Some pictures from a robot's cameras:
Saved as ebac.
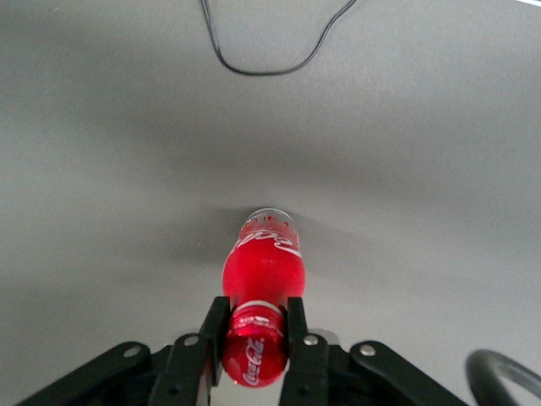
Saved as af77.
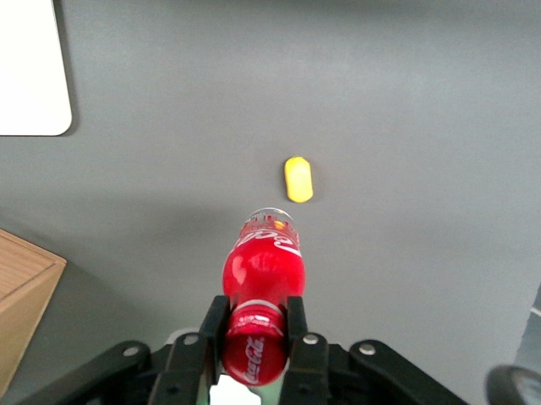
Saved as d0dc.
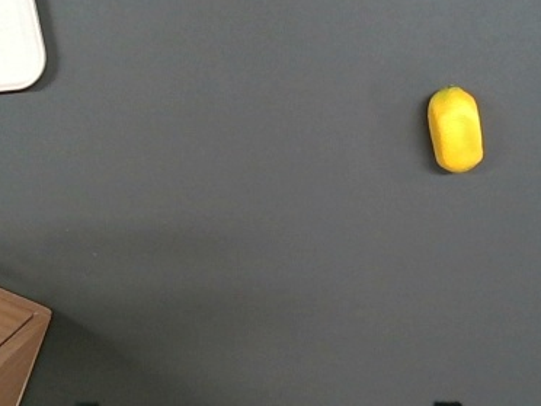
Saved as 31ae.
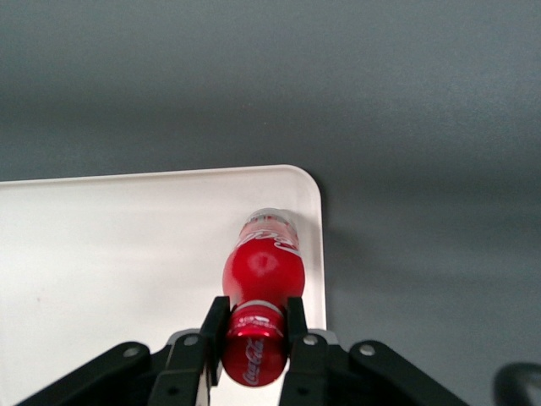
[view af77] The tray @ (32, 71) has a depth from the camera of 0.53 meters.
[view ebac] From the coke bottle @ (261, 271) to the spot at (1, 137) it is 0.28 meters.
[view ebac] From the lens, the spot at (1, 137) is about 0.29 meters away.
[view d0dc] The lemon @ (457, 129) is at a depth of 0.51 meters.
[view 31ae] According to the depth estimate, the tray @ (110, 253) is 0.33 meters from the camera.
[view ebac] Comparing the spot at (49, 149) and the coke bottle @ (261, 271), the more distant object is the spot at (49, 149).
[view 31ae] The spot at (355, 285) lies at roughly 0.32 meters from the camera.
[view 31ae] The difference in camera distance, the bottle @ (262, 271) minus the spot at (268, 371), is 0.04 meters.
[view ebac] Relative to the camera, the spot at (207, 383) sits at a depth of 0.11 meters.
